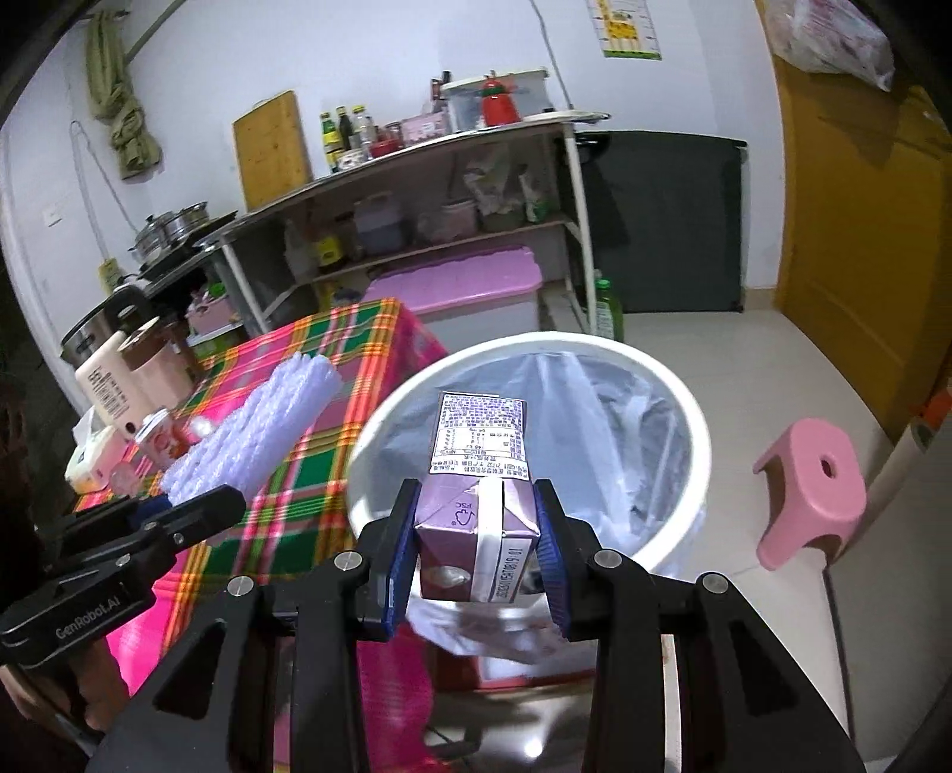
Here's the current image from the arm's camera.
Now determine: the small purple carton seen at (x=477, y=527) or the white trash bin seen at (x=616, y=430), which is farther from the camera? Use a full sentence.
Of the two, the small purple carton seen at (x=477, y=527) and the white trash bin seen at (x=616, y=430), the farther is the white trash bin.
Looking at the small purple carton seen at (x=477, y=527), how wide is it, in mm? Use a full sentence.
The breadth of the small purple carton seen at (x=477, y=527) is about 34 mm.
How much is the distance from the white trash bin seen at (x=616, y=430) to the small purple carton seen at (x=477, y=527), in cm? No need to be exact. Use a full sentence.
distance from the white trash bin seen at (x=616, y=430) to the small purple carton seen at (x=477, y=527) is roughly 24 cm
